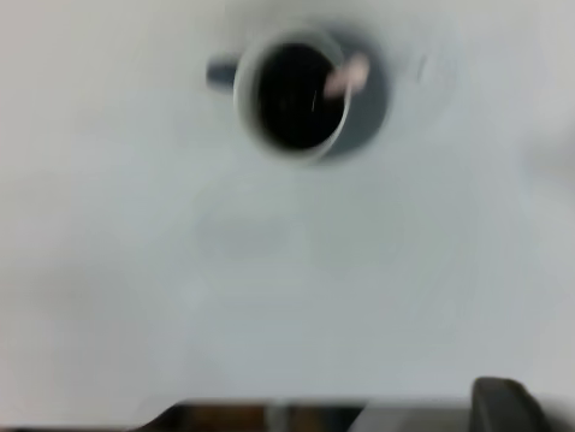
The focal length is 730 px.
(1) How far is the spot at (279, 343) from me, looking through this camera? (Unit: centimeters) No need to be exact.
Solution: 61 cm.
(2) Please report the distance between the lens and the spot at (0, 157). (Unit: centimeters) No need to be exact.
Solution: 68 cm.
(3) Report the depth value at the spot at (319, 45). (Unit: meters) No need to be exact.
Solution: 0.47 m.
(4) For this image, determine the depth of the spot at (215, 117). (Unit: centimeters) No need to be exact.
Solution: 59 cm.
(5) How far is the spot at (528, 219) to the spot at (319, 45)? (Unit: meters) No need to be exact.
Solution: 0.19 m.
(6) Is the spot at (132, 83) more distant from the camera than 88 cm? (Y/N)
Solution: N.
